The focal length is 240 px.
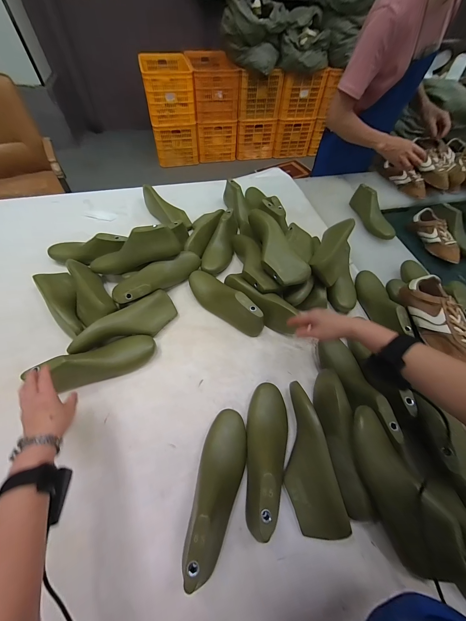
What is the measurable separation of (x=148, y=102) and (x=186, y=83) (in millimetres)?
374

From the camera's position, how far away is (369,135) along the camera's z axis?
3.066ft

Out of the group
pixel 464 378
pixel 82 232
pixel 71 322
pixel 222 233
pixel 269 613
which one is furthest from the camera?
pixel 82 232

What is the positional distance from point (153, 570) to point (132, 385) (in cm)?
31.5

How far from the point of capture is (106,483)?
45.3 cm

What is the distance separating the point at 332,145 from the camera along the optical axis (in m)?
1.058

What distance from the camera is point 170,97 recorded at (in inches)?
84.74

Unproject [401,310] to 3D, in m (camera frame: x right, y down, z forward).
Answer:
(0.401, 0.000, 0.573)

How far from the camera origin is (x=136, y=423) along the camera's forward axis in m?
0.511

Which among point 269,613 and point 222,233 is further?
point 222,233

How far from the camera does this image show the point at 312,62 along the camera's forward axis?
1994mm

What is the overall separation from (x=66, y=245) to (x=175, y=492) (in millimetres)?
710

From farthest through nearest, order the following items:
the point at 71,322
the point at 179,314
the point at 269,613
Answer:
the point at 179,314
the point at 71,322
the point at 269,613

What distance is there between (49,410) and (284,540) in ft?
1.487

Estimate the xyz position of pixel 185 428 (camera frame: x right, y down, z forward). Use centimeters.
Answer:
(-10.2, 25.0, 51.1)

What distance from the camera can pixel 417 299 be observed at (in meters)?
0.559

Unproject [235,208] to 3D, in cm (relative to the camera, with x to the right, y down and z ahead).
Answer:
(0.9, -36.5, 86.0)

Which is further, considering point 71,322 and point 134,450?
point 71,322

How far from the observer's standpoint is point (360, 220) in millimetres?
932

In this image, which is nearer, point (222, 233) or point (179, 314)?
point (179, 314)

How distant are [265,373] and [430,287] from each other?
45.4 centimetres

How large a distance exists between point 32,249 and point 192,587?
1037 mm

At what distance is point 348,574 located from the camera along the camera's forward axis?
39.5 centimetres
